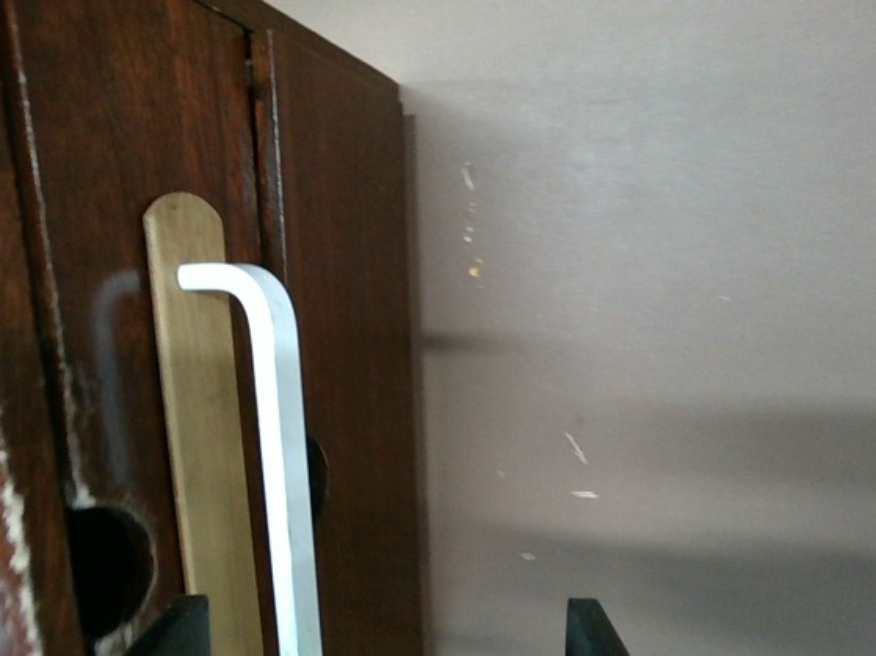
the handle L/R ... left
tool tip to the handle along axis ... 8 millimeters
